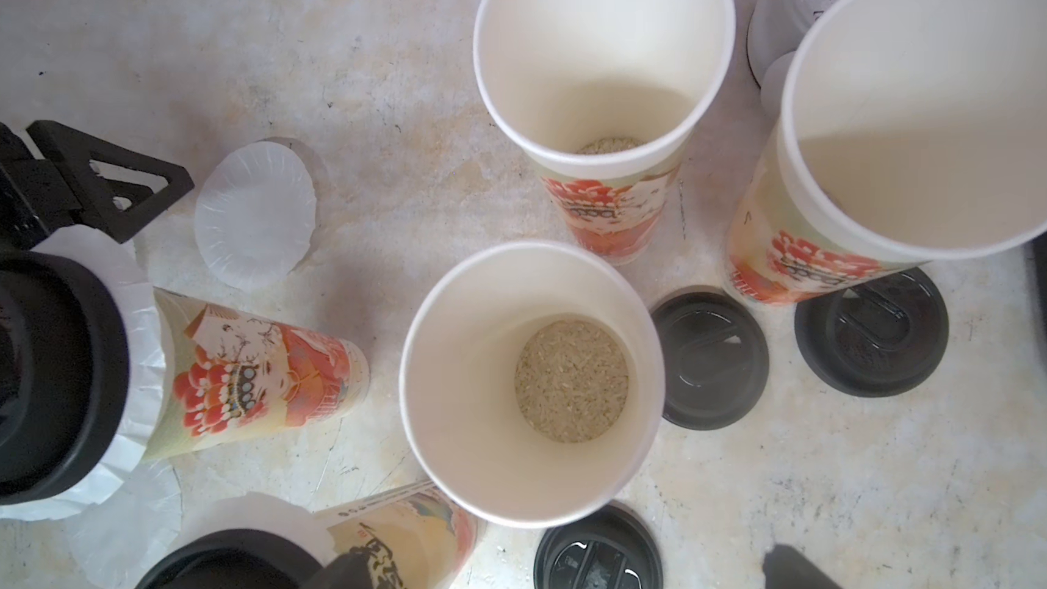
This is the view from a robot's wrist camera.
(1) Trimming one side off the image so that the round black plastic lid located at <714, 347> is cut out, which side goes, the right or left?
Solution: right
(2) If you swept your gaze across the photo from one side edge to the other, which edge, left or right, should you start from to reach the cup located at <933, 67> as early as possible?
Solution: right
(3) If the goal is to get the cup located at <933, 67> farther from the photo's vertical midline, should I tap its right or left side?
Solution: left
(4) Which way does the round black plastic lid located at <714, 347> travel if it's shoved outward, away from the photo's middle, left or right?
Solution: right
